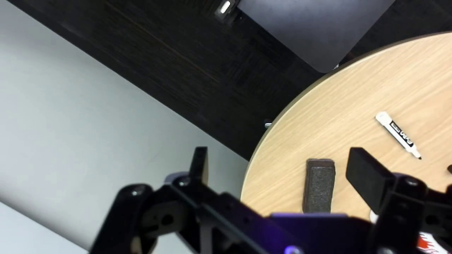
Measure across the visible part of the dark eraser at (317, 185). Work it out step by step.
Physical span ≈ 5.3 cm
Endpoints: (304, 184), (333, 187)
Apparent span = √((333 − 304)² + (187 − 184)²) = 29 px
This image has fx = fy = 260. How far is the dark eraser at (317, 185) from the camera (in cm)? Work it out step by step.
Distance from the camera = focal length × physical span ÷ apparent span = 260 × 5.3 ÷ 29 = 47.5 cm
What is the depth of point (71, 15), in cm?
119.7
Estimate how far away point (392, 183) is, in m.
0.117
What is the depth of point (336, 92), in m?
0.455
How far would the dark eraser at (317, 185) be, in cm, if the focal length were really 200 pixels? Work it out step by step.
Distance from the camera = focal length × physical span ÷ apparent span = 200 × 5.3 ÷ 29 = 36.6 cm
